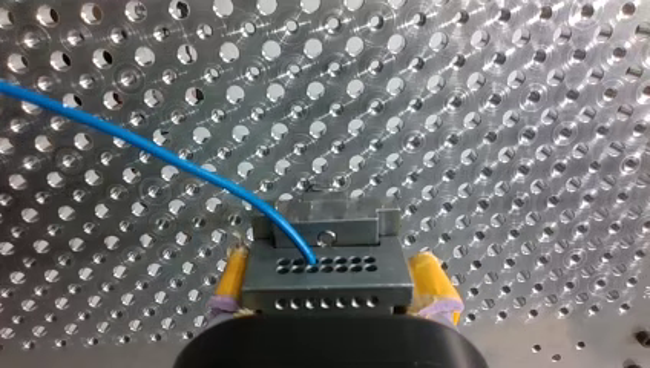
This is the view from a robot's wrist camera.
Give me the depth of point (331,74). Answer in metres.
approximately 0.228 m
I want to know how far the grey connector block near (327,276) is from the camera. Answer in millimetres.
approximately 108 mm
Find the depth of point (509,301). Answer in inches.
approximately 11.5 in
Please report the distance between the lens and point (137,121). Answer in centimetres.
approximately 23.4 cm
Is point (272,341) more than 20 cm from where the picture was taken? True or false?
false
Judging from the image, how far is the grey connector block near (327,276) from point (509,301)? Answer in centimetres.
approximately 22.2 cm
